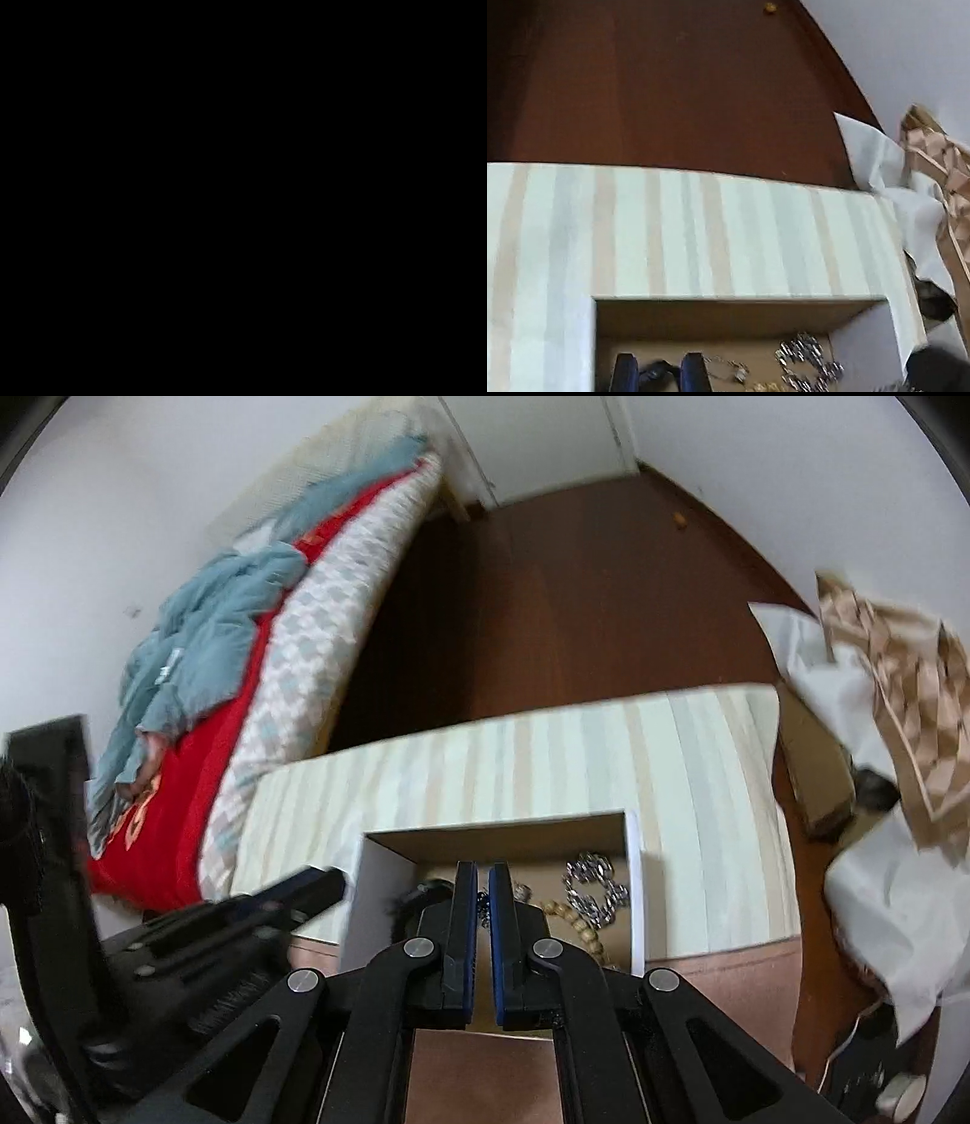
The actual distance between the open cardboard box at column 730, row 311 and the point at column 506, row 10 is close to 53.2in.
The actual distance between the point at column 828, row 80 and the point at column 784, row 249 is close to 46.6in.
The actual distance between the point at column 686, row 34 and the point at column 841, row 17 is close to 21.6in.
